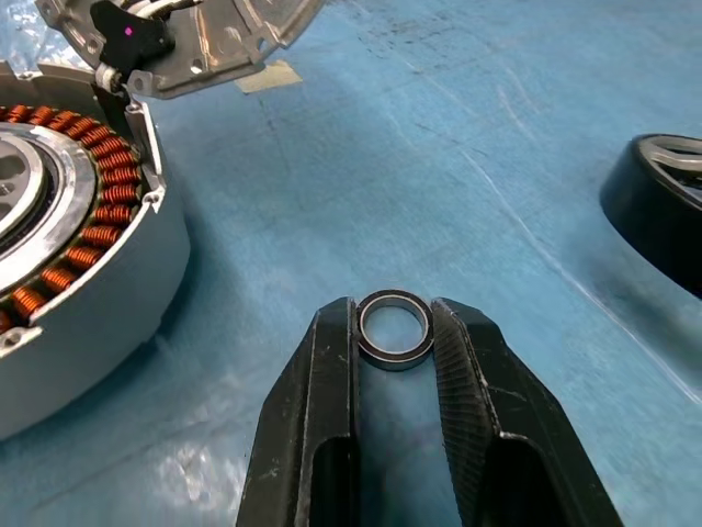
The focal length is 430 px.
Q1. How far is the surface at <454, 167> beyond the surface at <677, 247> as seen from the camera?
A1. ~56 mm

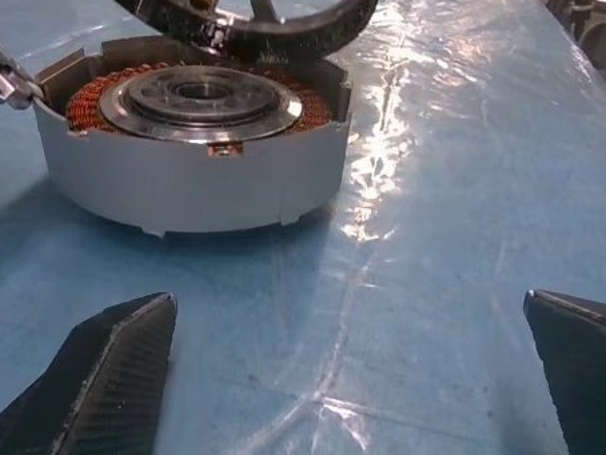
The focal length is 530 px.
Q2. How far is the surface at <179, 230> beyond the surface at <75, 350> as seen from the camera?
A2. ~58 mm

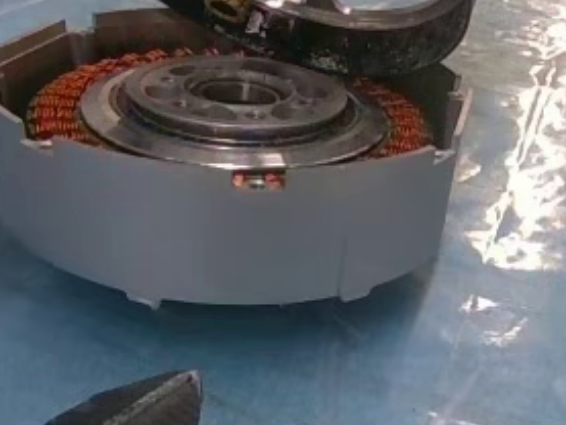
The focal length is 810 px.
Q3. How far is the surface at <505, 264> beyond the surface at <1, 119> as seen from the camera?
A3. ~31 mm

